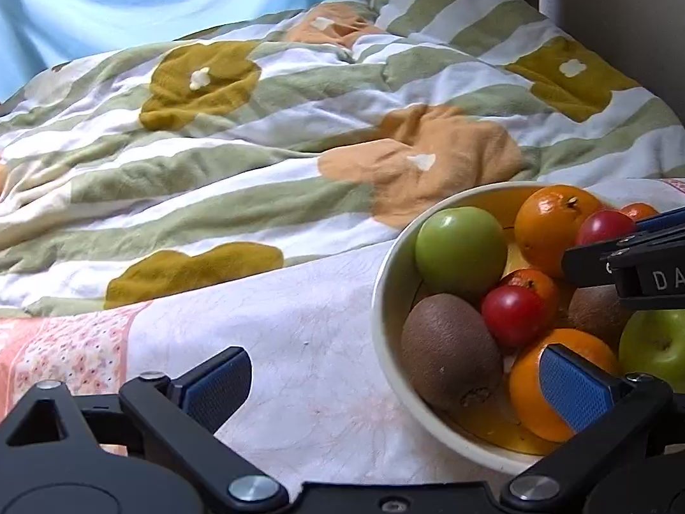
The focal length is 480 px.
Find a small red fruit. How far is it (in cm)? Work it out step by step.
Location: (513, 311)
Edge pixels: (498, 286), (531, 339)
Apparent span = sqrt((531 - 498)**2 + (339 - 286)**2) = 62 px
Actual span ~ 3.2 cm
Depth = focal length * actual span / apparent span = 480 * 3.2 / 62 = 24.8 cm
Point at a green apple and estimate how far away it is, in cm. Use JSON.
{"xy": [673, 346], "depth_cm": 19.0}
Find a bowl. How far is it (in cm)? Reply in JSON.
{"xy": [467, 435], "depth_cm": 22.0}
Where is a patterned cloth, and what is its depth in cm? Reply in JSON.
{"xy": [134, 176], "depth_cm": 67.1}
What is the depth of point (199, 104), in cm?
77.4
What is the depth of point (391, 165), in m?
0.646
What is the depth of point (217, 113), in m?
0.752
